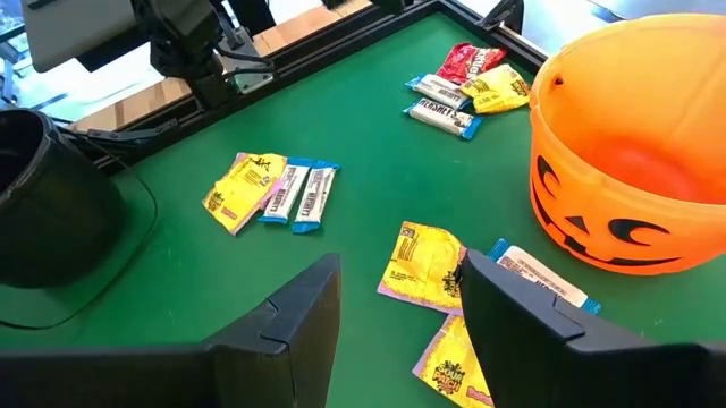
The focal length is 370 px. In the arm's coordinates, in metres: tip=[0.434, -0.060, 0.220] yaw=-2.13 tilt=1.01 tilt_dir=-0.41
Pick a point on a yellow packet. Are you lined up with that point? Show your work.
Yellow packet: at (447, 368)
Where the gripper would land if lowered straight down: (447, 390)
Gap right in the picture ≈ 0.002 m
Gap up in the picture ≈ 0.015 m
Picture right, in the arm's axes = (cos(yaw), sin(yaw)) = (cos(-2.13), sin(-2.13)) = (-0.531, -0.848)
Picture up, in the arm's axes = (-sin(yaw), cos(yaw)) = (0.848, -0.531)
Move = gap right * picture right + gap up * picture up = 0.002 * (-0.531, -0.848) + 0.015 * (0.848, -0.531) = (0.012, -0.010) m
Goal = tip + move = (0.434, -0.060) + (0.012, -0.010) = (0.446, -0.070) m
Length of the move = sqrt(0.012^2 + (-0.010)^2) = 0.016 m
Lined up (within 0.02 m)? 0.016 < 0.02, so yes
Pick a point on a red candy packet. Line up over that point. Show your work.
Red candy packet: at (470, 60)
Where the gripper would land if lowered straight down: (447, 390)
Gap right in the picture ≈ 0.074 m
Gap up in the picture ≈ 0.384 m
Picture right, in the arm's axes = (cos(yaw), sin(yaw)) = (cos(-2.13), sin(-2.13)) = (-0.531, -0.848)
Picture up, in the arm's axes = (-sin(yaw), cos(yaw)) = (0.848, -0.531)
Move = gap right * picture right + gap up * picture up = 0.074 * (-0.531, -0.848) + 0.384 * (0.848, -0.531) = (0.286, -0.267) m
Goal = tip + move = (0.434, -0.060) + (0.286, -0.267) = (0.720, -0.327) m
Length of the move = sqrt(0.286^2 + (-0.267)^2) = 0.391 m
Lined up already (within 0.02 m)? 0.391 >= 0.02, so no
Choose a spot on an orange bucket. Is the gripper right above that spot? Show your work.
Orange bucket: at (629, 101)
Where the gripper would land if lowered straight down: (447, 390)
Gap right in the picture ≈ 0.185 m
Gap up in the picture ≈ 0.213 m
Picture right, in the arm's axes = (cos(yaw), sin(yaw)) = (cos(-2.13), sin(-2.13)) = (-0.531, -0.848)
Picture up, in the arm's axes = (-sin(yaw), cos(yaw)) = (0.848, -0.531)
Move = gap right * picture right + gap up * picture up = 0.185 * (-0.531, -0.848) + 0.213 * (0.848, -0.531) = (0.082, -0.270) m
Goal = tip + move = (0.434, -0.060) + (0.082, -0.270) = (0.516, -0.330) m
Length of the move = sqrt(0.082^2 + (-0.270)^2) = 0.282 m
Lined up (within 0.02 m)? 0.282 >= 0.02, so no
